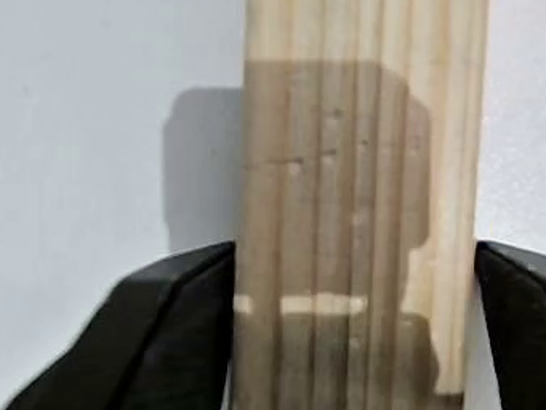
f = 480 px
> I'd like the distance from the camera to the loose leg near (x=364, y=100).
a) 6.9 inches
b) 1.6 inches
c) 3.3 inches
c
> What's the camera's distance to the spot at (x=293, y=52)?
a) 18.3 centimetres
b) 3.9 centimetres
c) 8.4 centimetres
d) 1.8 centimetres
c
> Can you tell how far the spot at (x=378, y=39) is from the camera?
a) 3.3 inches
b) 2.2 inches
a
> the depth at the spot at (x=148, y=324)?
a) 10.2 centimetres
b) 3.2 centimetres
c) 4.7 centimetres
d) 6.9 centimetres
d
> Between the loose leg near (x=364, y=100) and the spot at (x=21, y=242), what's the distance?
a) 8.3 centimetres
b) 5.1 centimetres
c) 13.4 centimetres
a
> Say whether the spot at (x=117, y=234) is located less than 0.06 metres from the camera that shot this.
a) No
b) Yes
a
